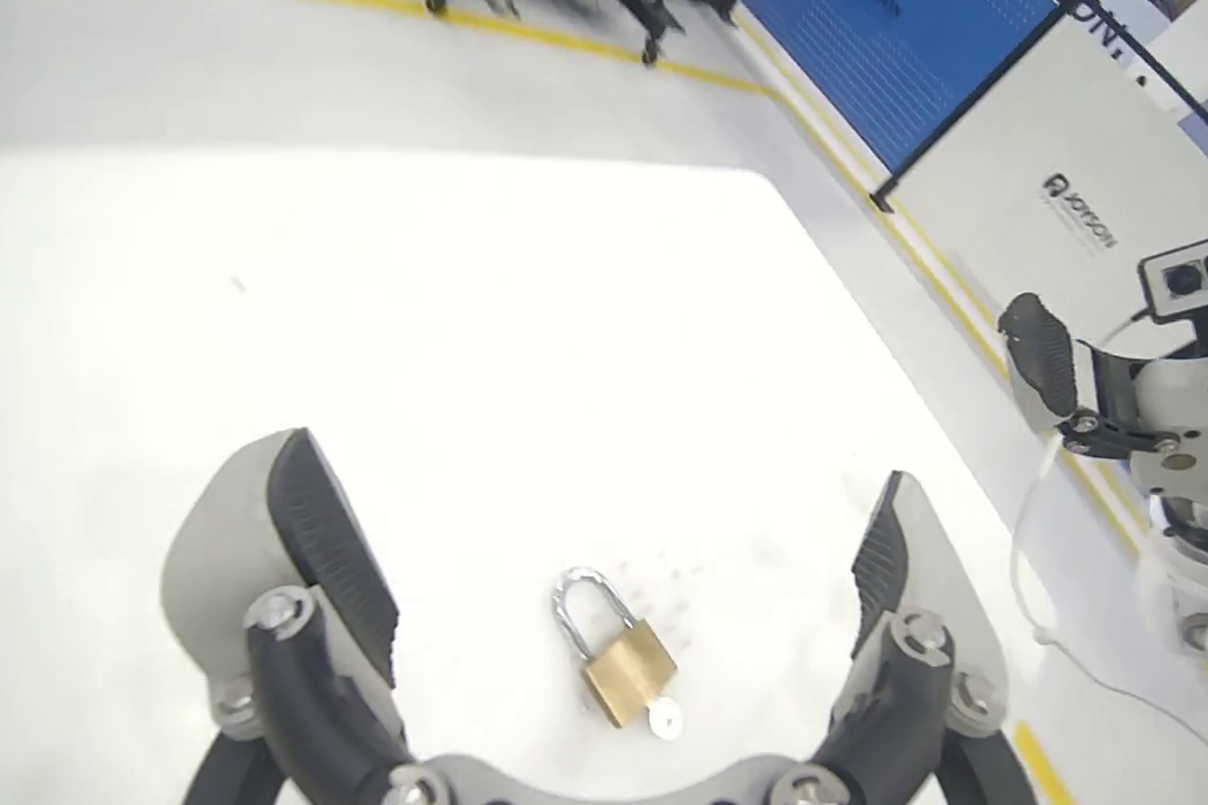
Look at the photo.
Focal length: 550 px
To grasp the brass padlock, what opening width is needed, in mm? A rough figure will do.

roughly 44 mm

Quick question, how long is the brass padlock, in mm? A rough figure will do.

roughly 101 mm

